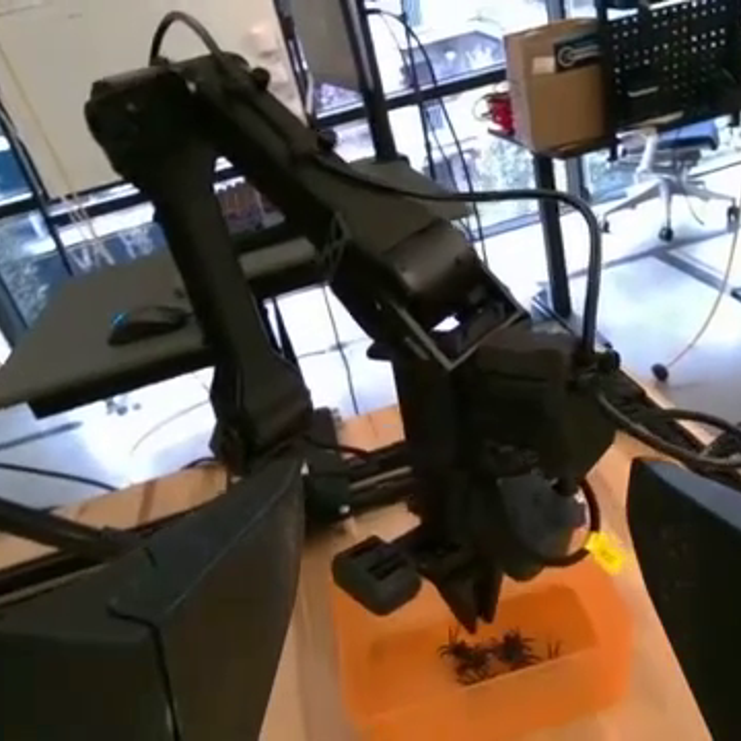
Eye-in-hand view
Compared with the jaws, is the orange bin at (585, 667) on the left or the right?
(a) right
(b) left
a
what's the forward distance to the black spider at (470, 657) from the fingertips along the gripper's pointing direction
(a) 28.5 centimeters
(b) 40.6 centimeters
a
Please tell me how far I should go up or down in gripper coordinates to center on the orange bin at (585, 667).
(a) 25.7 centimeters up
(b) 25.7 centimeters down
b
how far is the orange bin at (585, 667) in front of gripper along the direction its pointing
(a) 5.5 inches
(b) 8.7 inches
b
